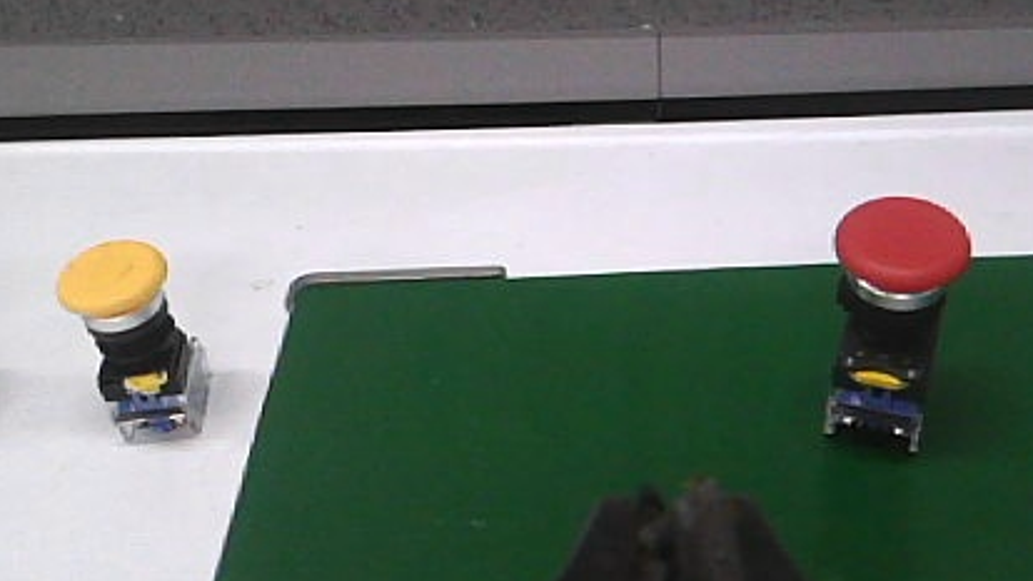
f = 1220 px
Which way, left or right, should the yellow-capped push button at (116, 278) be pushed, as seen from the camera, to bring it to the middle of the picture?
Right
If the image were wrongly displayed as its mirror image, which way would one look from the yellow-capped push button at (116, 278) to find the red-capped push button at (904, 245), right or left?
Left
